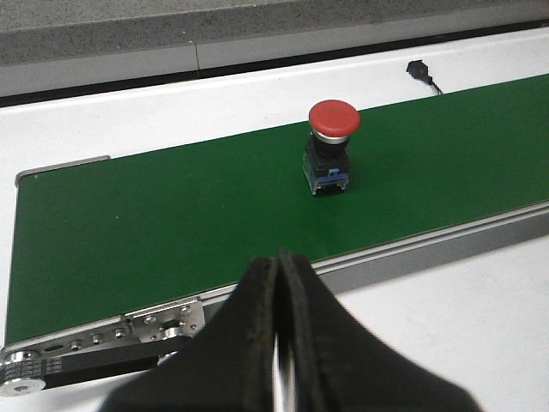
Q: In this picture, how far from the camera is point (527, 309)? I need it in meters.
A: Around 0.367 m
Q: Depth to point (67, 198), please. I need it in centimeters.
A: Around 34.9 cm
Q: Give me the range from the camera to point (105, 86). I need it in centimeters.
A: Around 53.8 cm
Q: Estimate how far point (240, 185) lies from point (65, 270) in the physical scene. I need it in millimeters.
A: Around 147 mm
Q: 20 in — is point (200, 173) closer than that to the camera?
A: Yes
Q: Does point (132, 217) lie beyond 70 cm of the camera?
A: No
